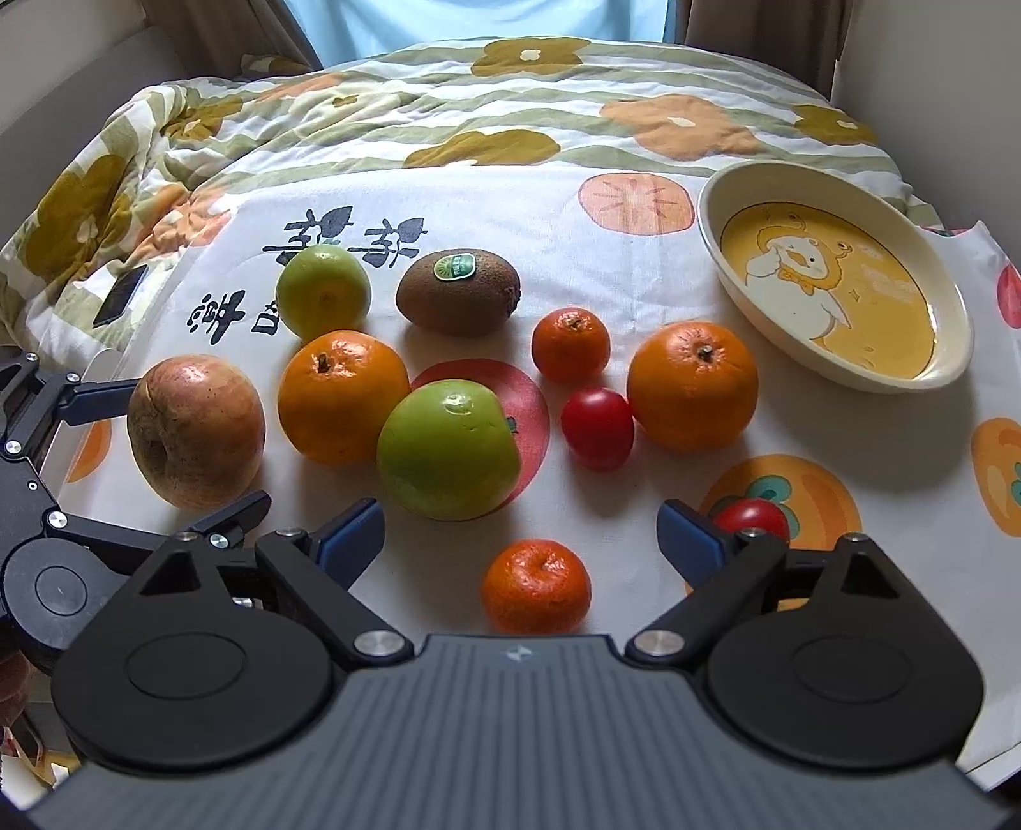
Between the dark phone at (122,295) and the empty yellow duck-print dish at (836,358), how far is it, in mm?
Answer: 945
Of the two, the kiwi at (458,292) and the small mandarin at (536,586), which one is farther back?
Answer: kiwi
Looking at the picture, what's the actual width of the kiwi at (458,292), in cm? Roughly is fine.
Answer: 4
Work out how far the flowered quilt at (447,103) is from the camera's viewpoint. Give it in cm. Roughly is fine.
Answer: 84
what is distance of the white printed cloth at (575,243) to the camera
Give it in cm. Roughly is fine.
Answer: 28
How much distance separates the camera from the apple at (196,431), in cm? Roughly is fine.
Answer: 16
